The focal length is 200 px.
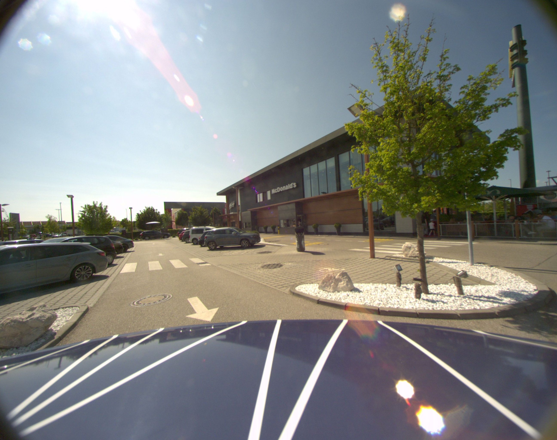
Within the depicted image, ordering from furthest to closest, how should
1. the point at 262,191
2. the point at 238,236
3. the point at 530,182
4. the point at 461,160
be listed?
the point at 262,191
the point at 530,182
the point at 238,236
the point at 461,160

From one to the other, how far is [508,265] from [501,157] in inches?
194

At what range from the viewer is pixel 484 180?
3356 millimetres

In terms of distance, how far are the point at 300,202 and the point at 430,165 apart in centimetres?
2024

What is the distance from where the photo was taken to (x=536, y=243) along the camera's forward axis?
922cm

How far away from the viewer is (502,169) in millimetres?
3022

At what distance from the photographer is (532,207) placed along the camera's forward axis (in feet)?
54.8

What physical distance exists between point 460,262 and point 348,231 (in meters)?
11.8

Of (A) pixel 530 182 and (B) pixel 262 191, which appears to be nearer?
(A) pixel 530 182

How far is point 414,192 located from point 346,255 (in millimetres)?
5965

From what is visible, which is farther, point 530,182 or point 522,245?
point 530,182

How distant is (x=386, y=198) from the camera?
13.0 ft

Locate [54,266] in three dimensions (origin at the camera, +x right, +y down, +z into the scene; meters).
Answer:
(-7.06, 1.37, 6.13)

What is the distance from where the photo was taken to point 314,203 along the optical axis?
21.8 m

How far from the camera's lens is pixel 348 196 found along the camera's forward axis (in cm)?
1817

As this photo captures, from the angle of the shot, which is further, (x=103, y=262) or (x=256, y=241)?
(x=256, y=241)

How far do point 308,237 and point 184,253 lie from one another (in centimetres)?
1151

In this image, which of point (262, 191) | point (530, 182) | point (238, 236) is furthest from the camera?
point (262, 191)

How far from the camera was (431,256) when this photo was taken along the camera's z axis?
797cm

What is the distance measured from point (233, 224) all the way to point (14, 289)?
124 feet

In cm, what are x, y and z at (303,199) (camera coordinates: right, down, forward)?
(281, -276, 2343)

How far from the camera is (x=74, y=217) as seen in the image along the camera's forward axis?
21598 millimetres

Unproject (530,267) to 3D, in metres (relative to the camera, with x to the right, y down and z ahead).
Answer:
(7.22, 1.31, 5.62)
